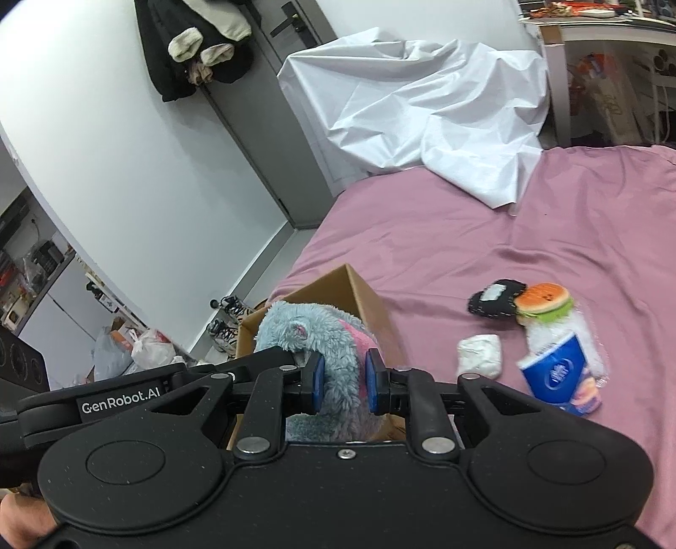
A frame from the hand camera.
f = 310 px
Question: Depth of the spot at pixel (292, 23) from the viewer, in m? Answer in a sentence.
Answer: The depth of the spot at pixel (292, 23) is 0.846 m.

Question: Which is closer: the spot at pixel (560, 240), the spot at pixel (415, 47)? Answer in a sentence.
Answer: When the spot at pixel (560, 240) and the spot at pixel (415, 47) are compared by distance to the camera, the closer is the spot at pixel (560, 240).

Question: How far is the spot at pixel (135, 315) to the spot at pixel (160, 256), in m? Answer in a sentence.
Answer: The spot at pixel (135, 315) and the spot at pixel (160, 256) are 0.355 m apart.

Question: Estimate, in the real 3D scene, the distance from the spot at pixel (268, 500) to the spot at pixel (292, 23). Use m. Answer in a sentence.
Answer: The 3D distance between the spot at pixel (268, 500) and the spot at pixel (292, 23) comes to 1.262 m.

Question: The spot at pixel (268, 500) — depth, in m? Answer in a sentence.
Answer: The camera depth at the spot at pixel (268, 500) is 0.042 m.

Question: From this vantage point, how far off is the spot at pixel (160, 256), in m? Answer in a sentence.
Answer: Judging by eye, the spot at pixel (160, 256) is 1.177 m from the camera.

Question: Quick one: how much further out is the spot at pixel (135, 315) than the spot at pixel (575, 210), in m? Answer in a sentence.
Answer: The camera's distance to the spot at pixel (135, 315) is greater than its distance to the spot at pixel (575, 210) by 0.927 m.

